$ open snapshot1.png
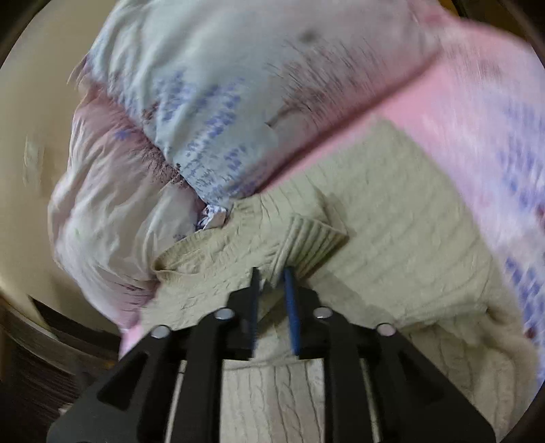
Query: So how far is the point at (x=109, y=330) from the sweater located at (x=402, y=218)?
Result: about 45.9 inches
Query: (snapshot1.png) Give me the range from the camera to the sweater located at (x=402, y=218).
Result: about 4.2 inches
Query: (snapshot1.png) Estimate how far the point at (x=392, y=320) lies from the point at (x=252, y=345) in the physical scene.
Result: about 2.7 inches
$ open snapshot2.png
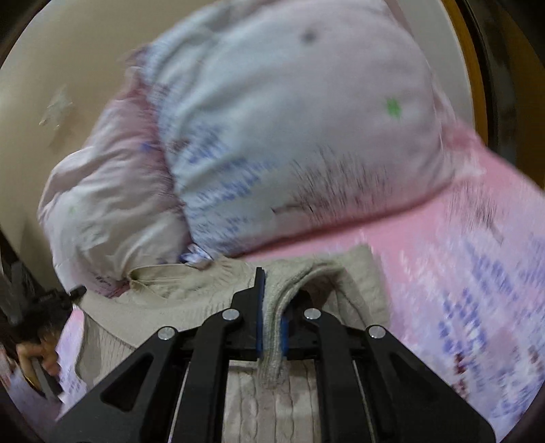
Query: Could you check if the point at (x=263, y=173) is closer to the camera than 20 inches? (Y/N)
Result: Y
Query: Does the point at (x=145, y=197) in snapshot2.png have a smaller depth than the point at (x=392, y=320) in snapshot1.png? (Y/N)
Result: N
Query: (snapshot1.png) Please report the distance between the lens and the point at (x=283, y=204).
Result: about 7.7 inches
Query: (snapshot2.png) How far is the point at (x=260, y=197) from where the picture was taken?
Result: about 9.1 inches
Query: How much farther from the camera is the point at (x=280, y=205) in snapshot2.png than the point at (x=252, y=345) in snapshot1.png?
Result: 6.5 inches
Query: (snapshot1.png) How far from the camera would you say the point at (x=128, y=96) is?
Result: about 7.3 inches
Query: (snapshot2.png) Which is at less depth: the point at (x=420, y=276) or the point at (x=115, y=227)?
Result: the point at (x=420, y=276)
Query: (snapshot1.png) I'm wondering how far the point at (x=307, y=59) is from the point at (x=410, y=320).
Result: about 8.0 inches
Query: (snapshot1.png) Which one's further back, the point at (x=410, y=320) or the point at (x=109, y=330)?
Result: the point at (x=109, y=330)
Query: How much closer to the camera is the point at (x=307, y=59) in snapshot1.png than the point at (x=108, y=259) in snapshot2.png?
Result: 5.8 inches
